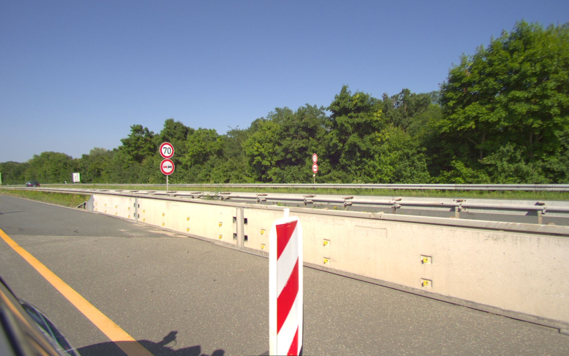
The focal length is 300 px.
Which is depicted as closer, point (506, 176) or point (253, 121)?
point (506, 176)

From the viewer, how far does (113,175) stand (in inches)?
2192

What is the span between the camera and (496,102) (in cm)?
1683

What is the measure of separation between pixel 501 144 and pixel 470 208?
47.6 ft

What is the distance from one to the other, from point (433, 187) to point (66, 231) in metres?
18.1

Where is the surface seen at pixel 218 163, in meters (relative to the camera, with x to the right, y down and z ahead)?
(-8.03, -1.68, 38.33)

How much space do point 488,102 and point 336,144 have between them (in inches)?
422

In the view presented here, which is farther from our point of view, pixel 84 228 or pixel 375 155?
pixel 375 155

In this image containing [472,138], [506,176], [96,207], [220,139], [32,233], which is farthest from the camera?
[220,139]

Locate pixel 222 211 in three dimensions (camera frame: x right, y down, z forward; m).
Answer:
(-1.27, 0.75, 6.57)

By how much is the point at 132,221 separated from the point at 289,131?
20336 mm

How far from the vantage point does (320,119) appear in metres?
25.9

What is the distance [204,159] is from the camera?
41254 millimetres

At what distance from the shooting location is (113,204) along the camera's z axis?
476 inches

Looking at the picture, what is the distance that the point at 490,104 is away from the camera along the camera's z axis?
1709 centimetres

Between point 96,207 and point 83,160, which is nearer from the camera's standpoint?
point 96,207

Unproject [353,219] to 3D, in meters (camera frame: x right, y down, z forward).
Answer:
(1.52, 0.85, 6.14)

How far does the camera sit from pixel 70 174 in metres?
74.8

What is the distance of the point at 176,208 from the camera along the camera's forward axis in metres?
8.13

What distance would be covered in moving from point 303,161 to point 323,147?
137 inches

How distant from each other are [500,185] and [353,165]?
404 inches

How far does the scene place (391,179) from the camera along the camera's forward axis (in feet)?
74.1

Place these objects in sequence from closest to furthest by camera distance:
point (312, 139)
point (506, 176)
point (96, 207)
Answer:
point (96, 207) → point (506, 176) → point (312, 139)
